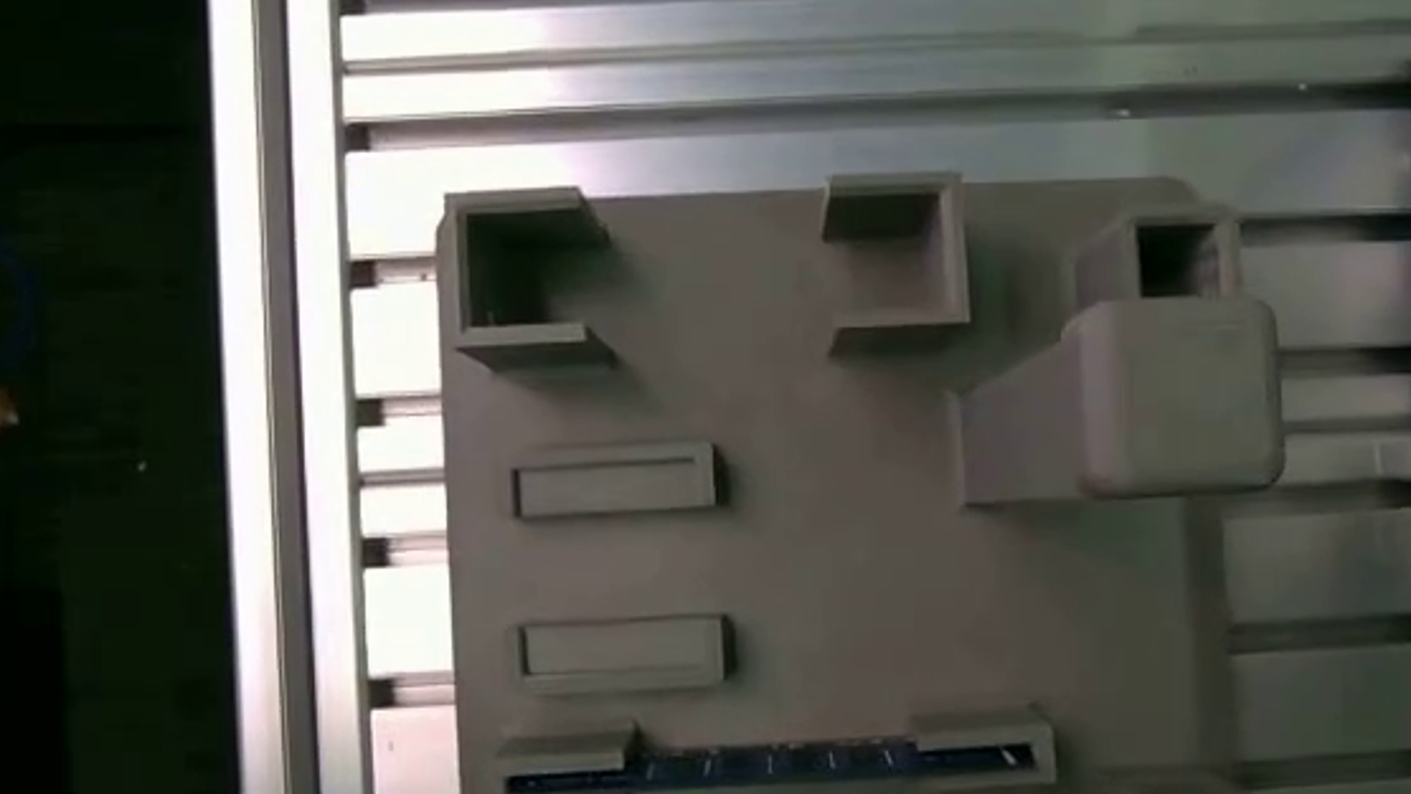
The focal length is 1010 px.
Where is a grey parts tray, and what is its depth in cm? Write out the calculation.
Pixel: (744, 620)
Edges: (453, 574), (1211, 544)
Size in pixels = √((1211 - 453)² + (574 - 544)²) = 759 px
Physical size ≈ 21.4 cm
Depth = focal length · physical size / size in pixels = 1010 · 21.4 / 759 = 28.5 cm
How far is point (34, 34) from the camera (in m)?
1.092
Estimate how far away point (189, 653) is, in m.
1.072
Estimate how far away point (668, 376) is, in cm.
28.1
